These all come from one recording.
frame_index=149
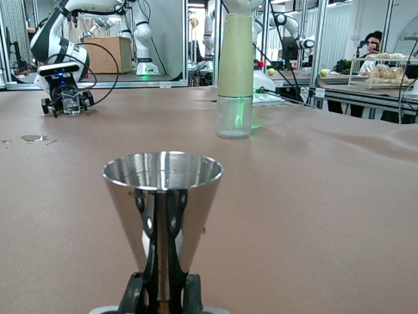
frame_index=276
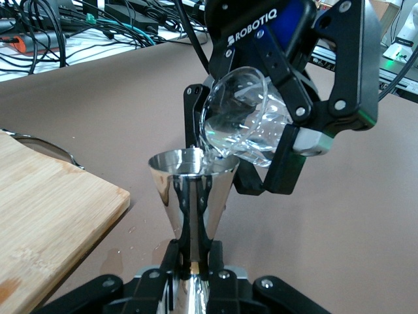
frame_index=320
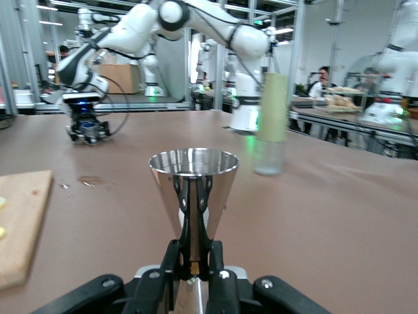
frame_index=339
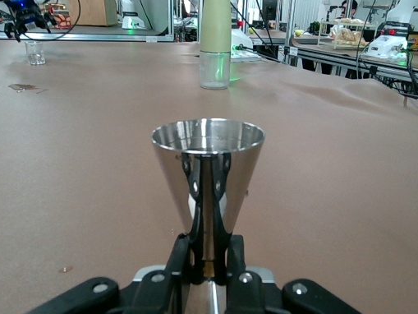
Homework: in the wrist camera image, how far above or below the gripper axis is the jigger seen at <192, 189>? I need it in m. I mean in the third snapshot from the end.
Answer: Up: 0.052 m
